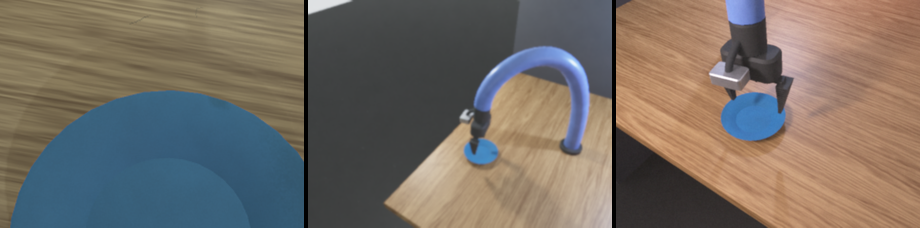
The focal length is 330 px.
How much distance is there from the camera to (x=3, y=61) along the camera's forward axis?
16.5cm

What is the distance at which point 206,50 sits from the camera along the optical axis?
161mm

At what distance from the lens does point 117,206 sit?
16.0 centimetres

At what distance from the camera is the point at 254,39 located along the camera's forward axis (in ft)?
0.527

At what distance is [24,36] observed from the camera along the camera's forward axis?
165 mm

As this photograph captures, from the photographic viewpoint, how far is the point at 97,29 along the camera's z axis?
0.536 ft

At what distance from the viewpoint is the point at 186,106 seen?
0.146m

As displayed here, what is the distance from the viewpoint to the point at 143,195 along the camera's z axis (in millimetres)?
160
